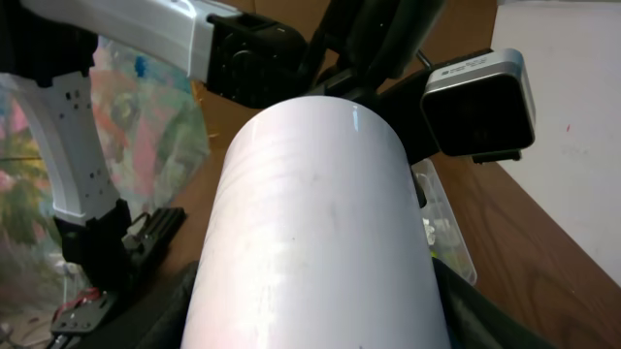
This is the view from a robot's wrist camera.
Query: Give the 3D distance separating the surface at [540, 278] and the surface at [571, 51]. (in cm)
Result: 39.1
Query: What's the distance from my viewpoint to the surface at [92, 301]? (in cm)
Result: 46.2
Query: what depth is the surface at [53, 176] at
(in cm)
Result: 37.6
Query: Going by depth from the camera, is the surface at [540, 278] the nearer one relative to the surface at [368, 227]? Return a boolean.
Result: false
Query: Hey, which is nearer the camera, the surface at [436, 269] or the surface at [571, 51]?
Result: surface at [436, 269]
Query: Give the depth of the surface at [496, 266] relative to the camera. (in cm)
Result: 51.3
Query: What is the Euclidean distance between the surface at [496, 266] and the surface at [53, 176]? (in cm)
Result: 64.8
